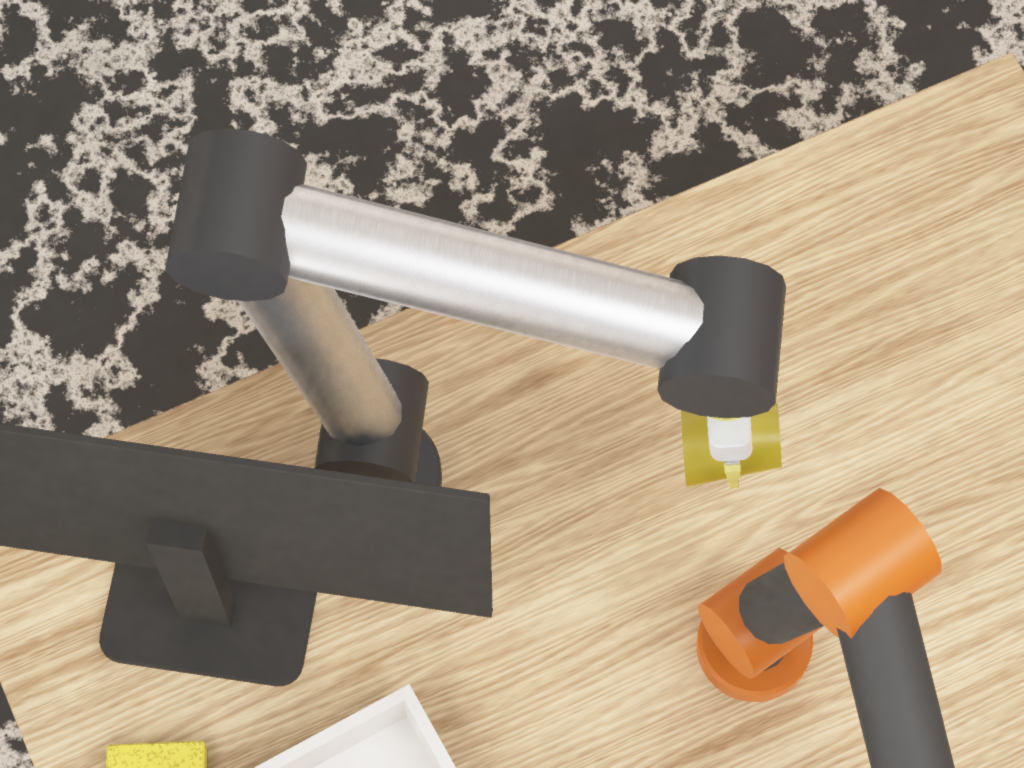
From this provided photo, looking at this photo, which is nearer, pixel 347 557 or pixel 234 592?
pixel 347 557

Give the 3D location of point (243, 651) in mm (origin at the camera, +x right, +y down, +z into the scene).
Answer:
(-285, 284, 2666)

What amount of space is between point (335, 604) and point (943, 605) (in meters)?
0.652

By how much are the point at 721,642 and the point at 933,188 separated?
25.09 inches

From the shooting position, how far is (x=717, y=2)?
3.694 meters

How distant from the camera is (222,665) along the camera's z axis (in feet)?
8.730

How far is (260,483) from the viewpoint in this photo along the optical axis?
228.6cm

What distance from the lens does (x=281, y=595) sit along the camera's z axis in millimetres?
2689

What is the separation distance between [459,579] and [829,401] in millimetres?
534

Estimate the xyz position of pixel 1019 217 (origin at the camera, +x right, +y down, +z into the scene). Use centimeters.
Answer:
(57.8, -18.9, 286.0)

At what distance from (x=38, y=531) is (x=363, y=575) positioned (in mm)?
335

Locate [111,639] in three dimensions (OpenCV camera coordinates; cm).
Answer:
(-42.6, 27.2, 267.1)

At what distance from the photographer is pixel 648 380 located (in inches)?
109.78

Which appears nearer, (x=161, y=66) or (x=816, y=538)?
(x=816, y=538)

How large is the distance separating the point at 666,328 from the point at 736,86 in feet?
5.017

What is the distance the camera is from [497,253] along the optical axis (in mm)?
2148

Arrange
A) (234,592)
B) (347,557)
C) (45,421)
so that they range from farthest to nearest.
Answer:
(45,421)
(234,592)
(347,557)

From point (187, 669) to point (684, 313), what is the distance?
0.778 metres

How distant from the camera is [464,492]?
2238 mm

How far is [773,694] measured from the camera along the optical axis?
2631mm

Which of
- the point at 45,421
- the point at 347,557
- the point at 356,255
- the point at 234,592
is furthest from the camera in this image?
the point at 45,421

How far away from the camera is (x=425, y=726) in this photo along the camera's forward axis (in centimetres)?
257.1

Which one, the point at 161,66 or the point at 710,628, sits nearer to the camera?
the point at 710,628
